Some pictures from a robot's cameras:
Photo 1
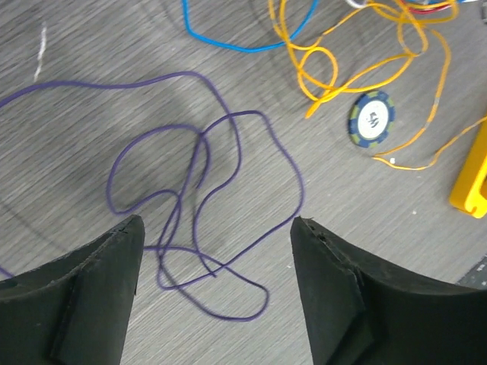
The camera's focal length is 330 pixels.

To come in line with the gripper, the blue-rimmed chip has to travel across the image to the left.
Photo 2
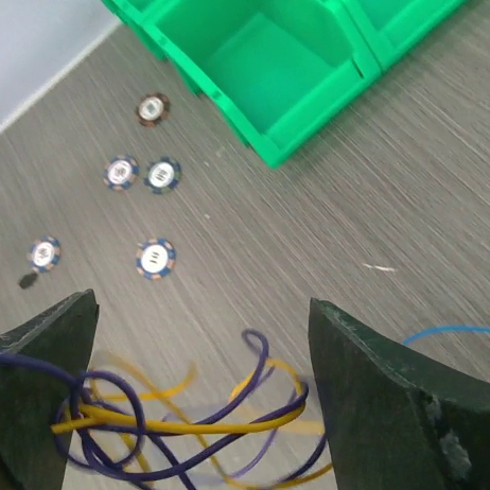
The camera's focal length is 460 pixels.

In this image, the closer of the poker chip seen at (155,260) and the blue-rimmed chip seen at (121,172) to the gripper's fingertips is the poker chip.
